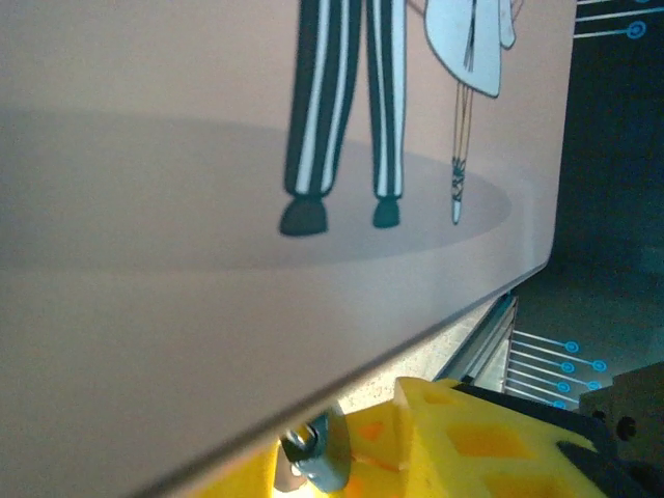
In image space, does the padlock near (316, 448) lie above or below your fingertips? below
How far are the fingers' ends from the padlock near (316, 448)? 1.3cm
